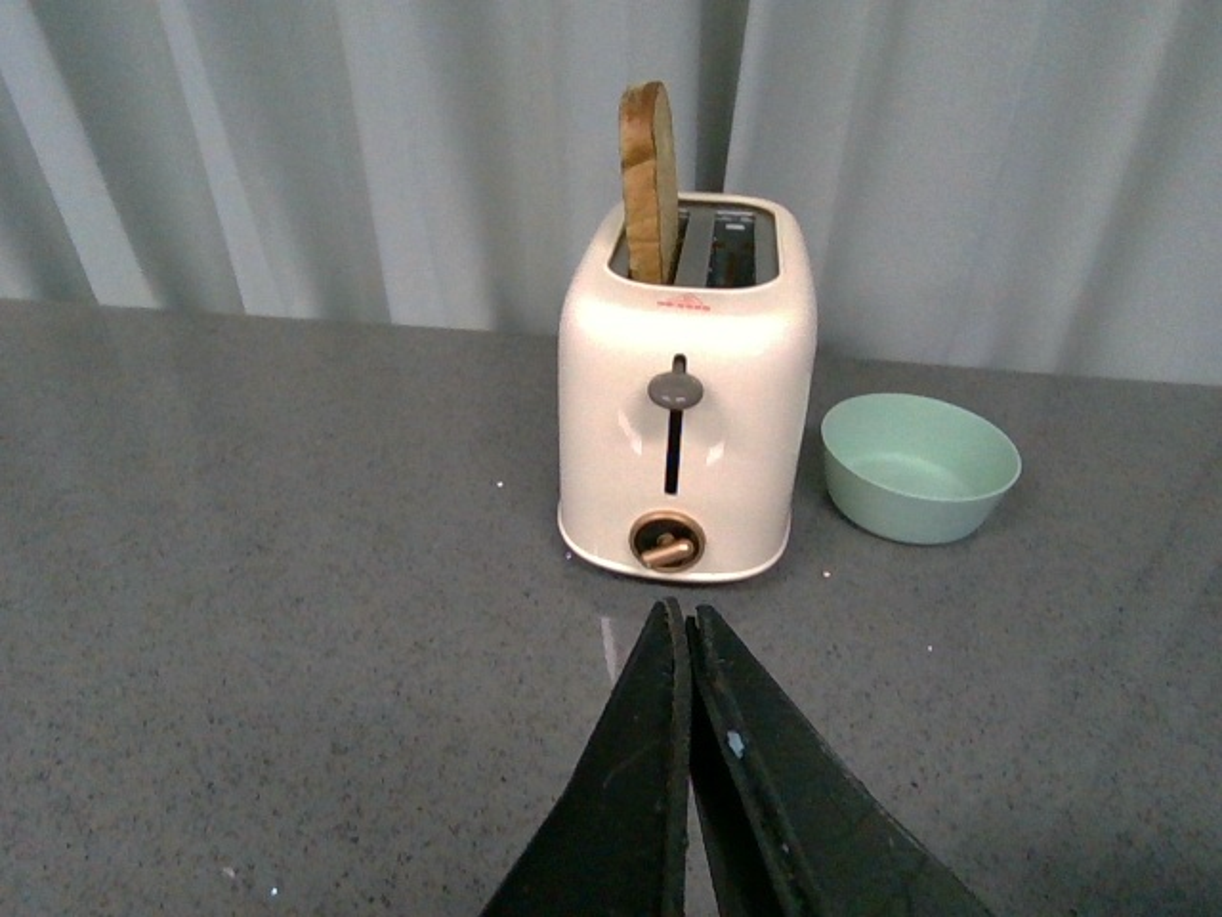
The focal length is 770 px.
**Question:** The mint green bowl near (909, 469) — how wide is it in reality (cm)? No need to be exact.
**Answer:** 12 centimeters

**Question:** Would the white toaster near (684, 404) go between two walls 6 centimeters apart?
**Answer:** no

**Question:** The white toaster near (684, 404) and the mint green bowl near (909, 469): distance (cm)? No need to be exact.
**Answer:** 27 centimeters

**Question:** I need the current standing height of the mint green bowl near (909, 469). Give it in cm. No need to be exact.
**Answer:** 5 centimeters

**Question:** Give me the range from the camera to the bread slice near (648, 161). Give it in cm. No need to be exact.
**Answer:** 37 centimeters

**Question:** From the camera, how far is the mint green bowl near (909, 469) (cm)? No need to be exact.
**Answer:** 53 centimeters

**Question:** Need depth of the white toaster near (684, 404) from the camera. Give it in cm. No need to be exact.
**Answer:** 32 centimeters

